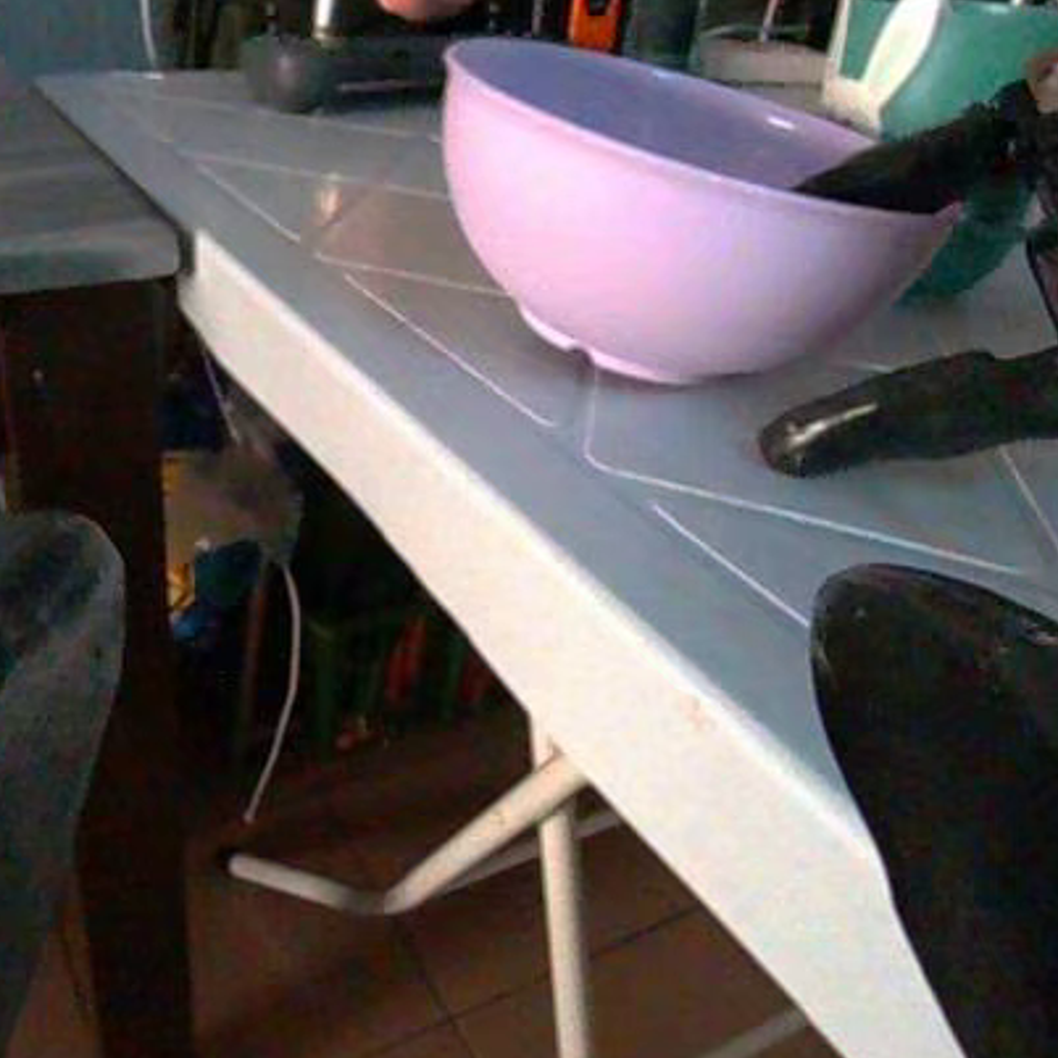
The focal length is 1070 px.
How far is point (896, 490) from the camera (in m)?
0.25
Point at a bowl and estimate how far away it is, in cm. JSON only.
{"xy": [622, 193], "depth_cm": 24.0}
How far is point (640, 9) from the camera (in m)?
0.71
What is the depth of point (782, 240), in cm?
23.1
